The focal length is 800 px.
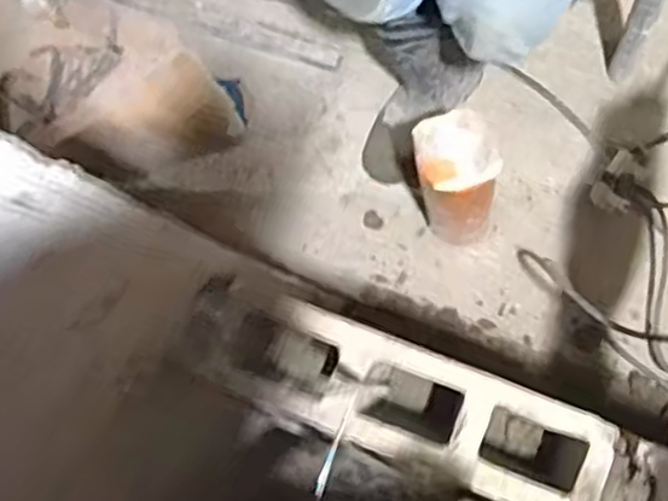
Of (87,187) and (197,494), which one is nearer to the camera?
(87,187)

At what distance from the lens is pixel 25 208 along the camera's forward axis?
476 mm

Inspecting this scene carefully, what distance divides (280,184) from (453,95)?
351 millimetres

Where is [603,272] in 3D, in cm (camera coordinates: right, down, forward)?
(46.0, 3.6, 130.3)

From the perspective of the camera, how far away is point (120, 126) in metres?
1.455

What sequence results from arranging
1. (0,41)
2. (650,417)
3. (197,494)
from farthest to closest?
1. (0,41)
2. (650,417)
3. (197,494)

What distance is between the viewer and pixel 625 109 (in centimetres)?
136.4

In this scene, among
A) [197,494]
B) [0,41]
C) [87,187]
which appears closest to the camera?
[87,187]

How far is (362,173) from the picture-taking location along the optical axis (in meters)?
1.427

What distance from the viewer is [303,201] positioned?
1.451m

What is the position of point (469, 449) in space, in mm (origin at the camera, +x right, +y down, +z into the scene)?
(122, 173, 698)

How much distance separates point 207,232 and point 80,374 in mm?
915

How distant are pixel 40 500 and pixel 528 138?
978 mm

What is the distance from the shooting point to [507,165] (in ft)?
4.486

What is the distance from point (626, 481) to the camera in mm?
684

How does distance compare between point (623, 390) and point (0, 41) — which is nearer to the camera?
point (623, 390)

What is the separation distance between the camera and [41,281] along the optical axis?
526 millimetres

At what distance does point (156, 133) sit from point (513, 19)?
83.8cm

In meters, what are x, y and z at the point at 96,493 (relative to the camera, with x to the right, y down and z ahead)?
(-0.187, 0.197, 0.712)

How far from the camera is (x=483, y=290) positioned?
1346 mm

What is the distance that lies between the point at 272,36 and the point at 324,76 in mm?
134

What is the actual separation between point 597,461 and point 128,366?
396mm
